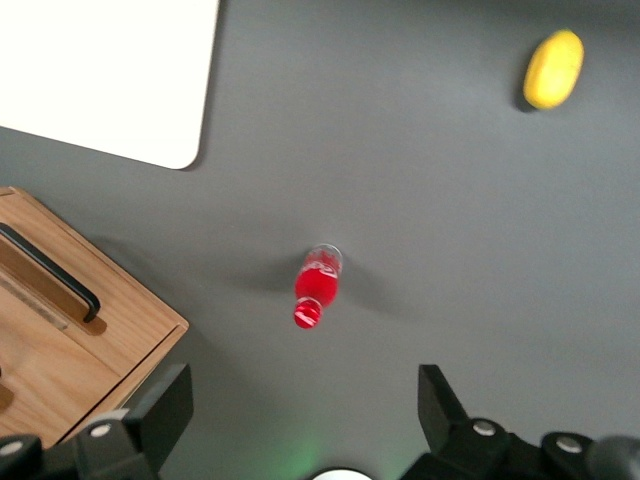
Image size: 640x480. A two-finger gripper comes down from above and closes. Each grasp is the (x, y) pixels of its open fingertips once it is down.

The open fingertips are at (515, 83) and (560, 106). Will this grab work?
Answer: Yes

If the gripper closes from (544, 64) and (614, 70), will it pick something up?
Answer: No

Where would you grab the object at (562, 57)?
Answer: [[513, 68], [582, 77]]

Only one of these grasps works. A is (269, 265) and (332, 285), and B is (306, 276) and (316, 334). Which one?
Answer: B

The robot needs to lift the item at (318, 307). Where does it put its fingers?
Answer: [[277, 298], [338, 319]]

